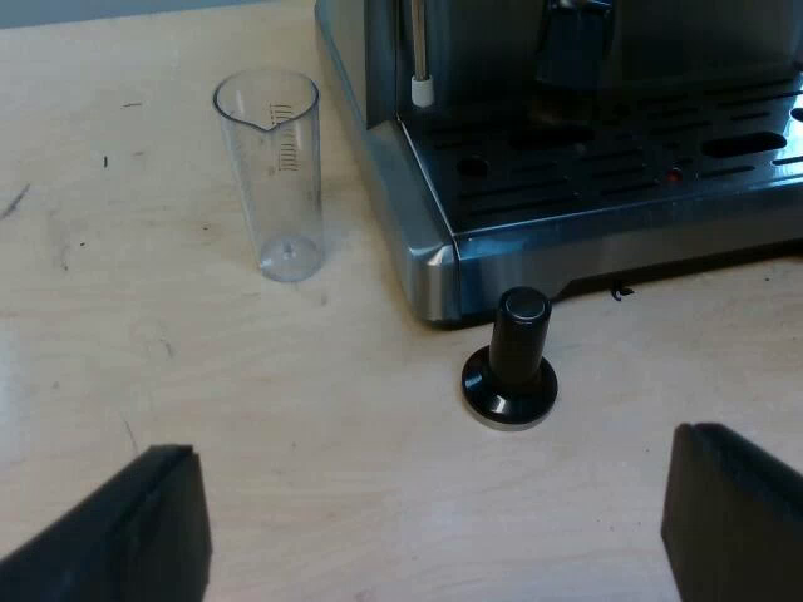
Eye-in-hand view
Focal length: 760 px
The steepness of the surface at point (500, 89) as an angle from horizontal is 88°.
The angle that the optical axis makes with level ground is 47°.
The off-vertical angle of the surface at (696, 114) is 89°.
